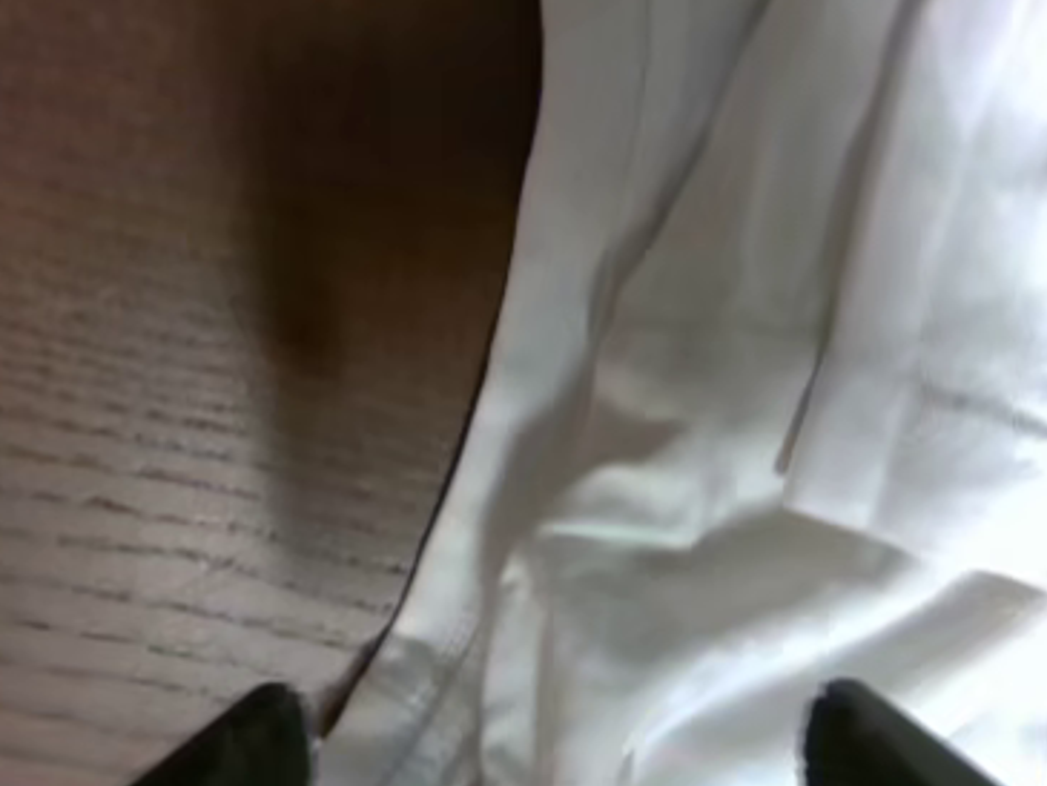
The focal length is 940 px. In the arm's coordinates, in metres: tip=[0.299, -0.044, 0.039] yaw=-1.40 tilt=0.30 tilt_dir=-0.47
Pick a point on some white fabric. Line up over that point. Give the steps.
White fabric: at (641, 609)
Where the gripper would land: (501, 568)
Gap right in the picture ≈ 0.019 m
Gap up in the picture ≈ -0.005 m
Picture right, in the arm's axes = (cos(yaw), sin(yaw)) = (cos(-1.40), sin(-1.40)) = (0.170, -0.985)
Picture up, in the arm's axes = (-sin(yaw), cos(yaw)) = (0.985, 0.170)
Move = gap right × picture right + gap up × picture up = 0.019 × (0.170, -0.985) + (-0.005) × (0.985, 0.170) = (-0.002, -0.020) m
New position = tip + move = (0.299, -0.044) + (-0.002, -0.020) = (0.297, -0.064) m
Distance to move = √((-0.002)² + (-0.020)²) = 0.02010 m
Lined up already (within 0.02 m)? 0.02010 ≥ 0.02, so no
